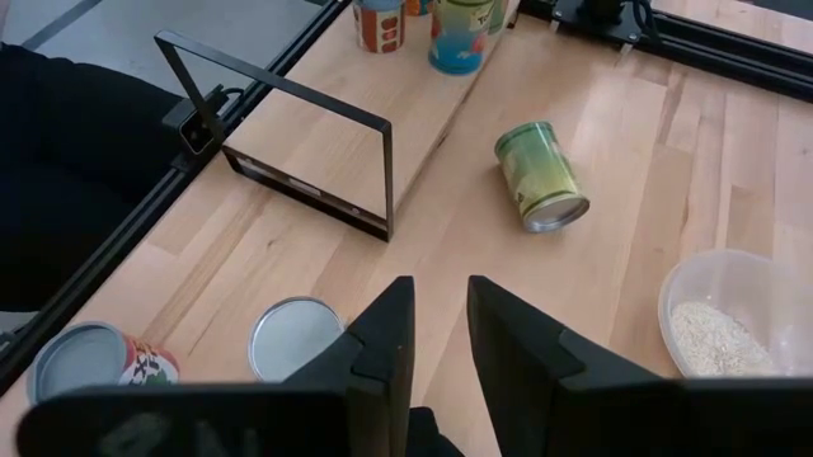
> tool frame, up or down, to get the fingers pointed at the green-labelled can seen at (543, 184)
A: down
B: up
A
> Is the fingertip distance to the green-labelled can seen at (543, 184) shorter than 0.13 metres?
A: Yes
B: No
B
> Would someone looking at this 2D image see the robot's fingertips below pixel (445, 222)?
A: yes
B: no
A
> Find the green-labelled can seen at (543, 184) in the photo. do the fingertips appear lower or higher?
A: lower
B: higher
A
